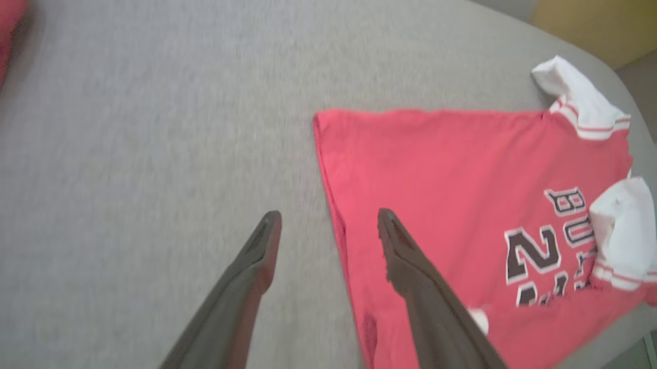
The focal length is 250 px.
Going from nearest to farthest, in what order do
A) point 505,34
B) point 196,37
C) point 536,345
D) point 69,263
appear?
point 69,263, point 196,37, point 536,345, point 505,34

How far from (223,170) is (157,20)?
118 millimetres

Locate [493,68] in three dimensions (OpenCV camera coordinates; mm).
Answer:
(183, -141, 270)

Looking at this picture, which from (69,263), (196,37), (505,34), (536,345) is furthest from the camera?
(505,34)

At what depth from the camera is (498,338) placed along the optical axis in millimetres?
186

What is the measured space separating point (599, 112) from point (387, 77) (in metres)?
0.307

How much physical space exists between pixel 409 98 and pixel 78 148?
0.231 meters

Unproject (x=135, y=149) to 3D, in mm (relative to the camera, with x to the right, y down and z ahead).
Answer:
(-111, -27, 142)

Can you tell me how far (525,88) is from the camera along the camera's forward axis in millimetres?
280

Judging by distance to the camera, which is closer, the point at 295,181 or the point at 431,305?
the point at 431,305

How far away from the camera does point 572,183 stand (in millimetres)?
264

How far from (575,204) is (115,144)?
0.409 metres

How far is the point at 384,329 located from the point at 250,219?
0.111 meters

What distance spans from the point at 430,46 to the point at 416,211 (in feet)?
0.569

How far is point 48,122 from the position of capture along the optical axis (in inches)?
5.16

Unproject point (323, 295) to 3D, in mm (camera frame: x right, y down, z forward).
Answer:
(-3, 63, 158)

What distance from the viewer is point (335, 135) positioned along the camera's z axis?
0.180m

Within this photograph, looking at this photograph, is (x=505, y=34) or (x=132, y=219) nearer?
(x=132, y=219)

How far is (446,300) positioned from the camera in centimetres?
6.5

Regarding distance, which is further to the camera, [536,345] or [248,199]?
[536,345]

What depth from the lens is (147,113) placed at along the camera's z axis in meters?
0.148

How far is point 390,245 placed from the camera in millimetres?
86

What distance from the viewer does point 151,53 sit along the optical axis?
15.8 cm
